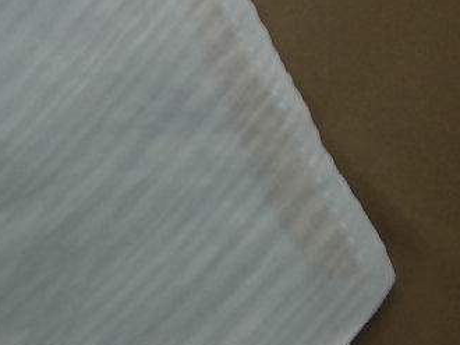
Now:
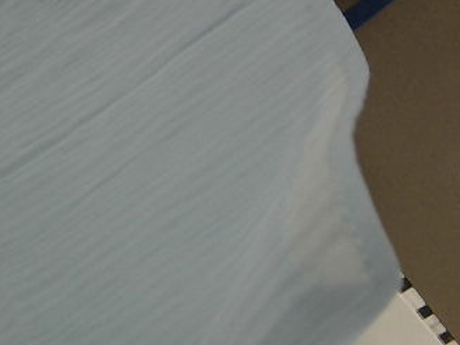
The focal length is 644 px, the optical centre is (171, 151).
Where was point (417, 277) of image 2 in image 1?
out of view
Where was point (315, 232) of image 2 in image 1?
out of view
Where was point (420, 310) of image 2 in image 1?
out of view
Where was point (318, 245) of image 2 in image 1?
out of view
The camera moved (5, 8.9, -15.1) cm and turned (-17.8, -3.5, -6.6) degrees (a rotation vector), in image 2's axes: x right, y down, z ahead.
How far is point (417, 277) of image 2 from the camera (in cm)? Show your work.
Match in image 1: out of view, so can't triangulate
Estimated depth ~ 32.8 cm
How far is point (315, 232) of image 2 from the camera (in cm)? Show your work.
Match in image 1: out of view, so can't triangulate
Estimated depth ~ 20.6 cm
